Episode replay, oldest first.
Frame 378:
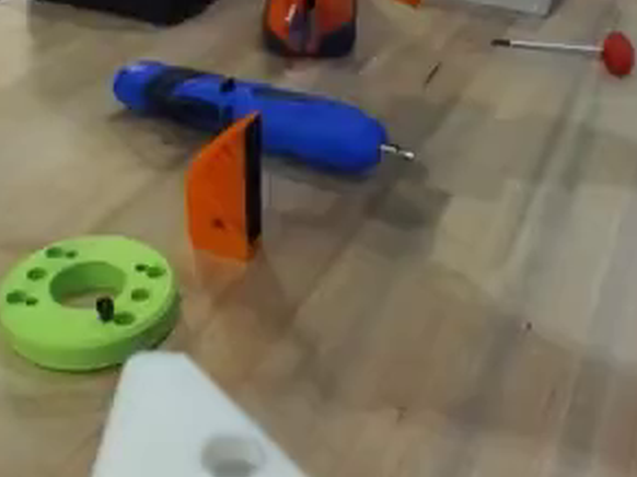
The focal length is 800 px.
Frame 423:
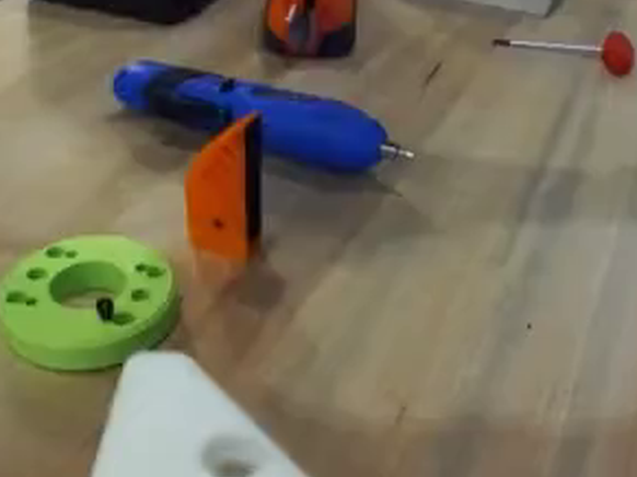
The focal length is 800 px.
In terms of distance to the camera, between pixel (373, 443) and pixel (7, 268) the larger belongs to pixel (7, 268).
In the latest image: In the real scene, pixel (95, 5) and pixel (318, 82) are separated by 9.6 in, point to point.
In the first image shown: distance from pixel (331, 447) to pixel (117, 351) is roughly 4.4 in
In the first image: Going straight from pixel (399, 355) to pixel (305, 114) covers 7.6 in.
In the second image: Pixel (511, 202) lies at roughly 20.8 in from the camera.
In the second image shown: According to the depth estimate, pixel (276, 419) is 14.4 in from the camera.
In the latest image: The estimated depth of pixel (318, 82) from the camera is 26.2 in.
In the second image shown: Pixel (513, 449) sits 14.1 in from the camera.
